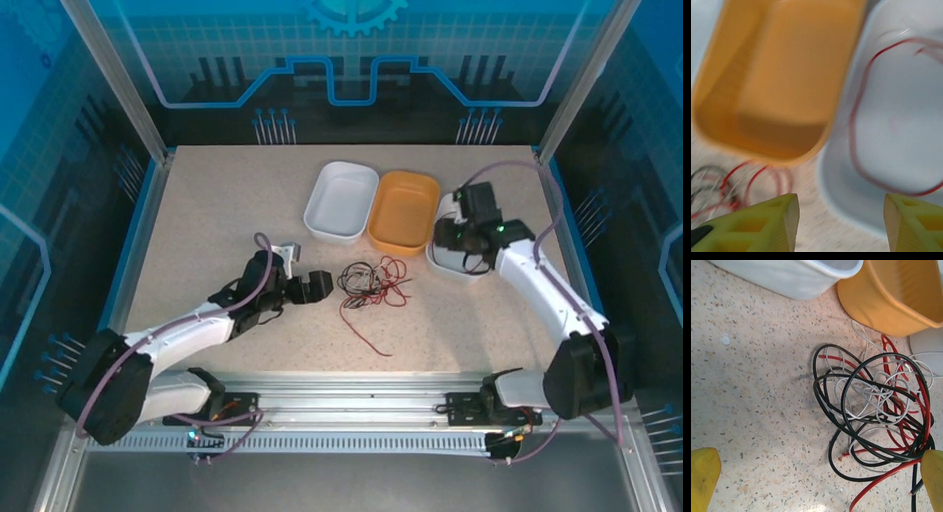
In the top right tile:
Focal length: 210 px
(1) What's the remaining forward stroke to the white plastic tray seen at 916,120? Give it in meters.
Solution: 0.155 metres
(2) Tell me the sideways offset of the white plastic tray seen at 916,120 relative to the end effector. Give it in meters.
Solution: 0.091 metres to the right
